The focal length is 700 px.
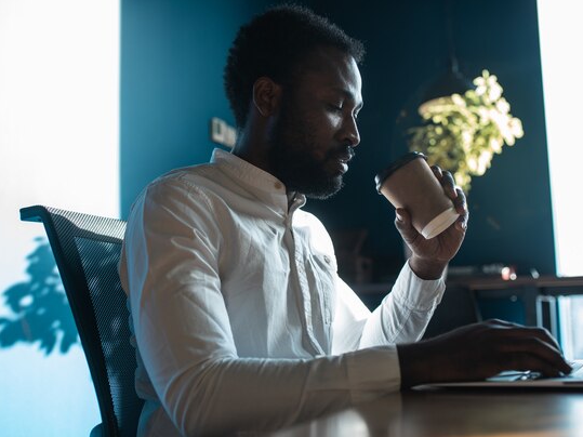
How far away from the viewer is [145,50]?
2679 mm

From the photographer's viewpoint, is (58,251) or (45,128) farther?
(45,128)

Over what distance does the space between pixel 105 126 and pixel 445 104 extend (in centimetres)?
143

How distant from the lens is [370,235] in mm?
3662

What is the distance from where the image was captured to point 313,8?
3.99 meters

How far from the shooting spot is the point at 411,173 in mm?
1004

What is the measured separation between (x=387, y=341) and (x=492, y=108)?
5.99ft

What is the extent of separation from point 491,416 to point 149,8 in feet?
8.23

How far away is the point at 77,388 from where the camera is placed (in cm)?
215

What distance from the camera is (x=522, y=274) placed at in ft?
10.9

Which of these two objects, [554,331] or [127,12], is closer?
[127,12]

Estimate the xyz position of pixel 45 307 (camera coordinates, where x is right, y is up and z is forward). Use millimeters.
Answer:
(-701, -255, 2013)

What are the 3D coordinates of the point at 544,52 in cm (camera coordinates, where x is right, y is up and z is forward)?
(126, 83, 348)

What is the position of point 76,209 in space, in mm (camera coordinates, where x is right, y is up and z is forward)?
(-676, 29, 2211)

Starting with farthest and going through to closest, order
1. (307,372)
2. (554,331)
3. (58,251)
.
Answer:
(554,331) → (58,251) → (307,372)

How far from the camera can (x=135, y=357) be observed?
1112 mm

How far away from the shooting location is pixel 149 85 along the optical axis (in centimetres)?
269

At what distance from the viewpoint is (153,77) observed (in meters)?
2.71

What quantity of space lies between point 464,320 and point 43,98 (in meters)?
1.37

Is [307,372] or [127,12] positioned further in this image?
[127,12]

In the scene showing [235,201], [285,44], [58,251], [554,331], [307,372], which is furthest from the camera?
[554,331]

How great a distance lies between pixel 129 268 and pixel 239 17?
2868 millimetres

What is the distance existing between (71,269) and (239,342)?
27cm
